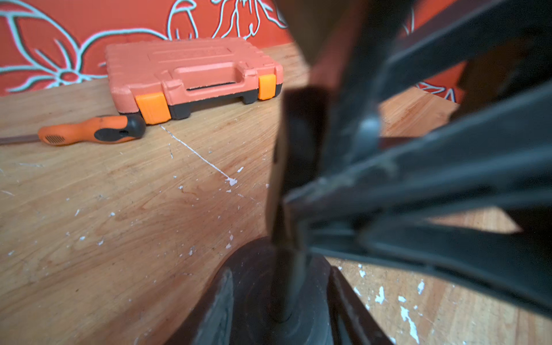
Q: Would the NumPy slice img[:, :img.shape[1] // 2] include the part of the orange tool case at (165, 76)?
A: yes
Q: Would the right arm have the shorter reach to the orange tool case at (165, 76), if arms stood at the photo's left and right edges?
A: no
